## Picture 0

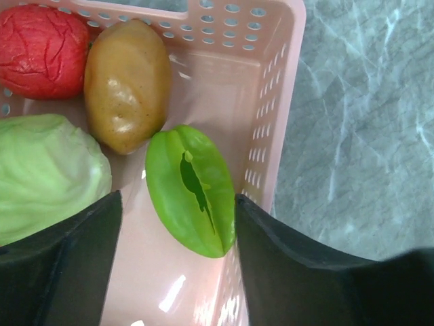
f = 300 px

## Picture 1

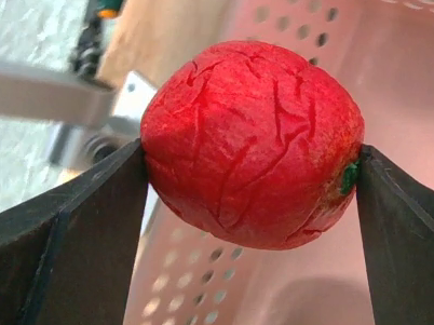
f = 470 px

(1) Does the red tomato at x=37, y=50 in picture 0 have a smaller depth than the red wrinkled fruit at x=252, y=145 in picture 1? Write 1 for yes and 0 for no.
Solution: 0
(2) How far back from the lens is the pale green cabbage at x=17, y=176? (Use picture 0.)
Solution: 6 in
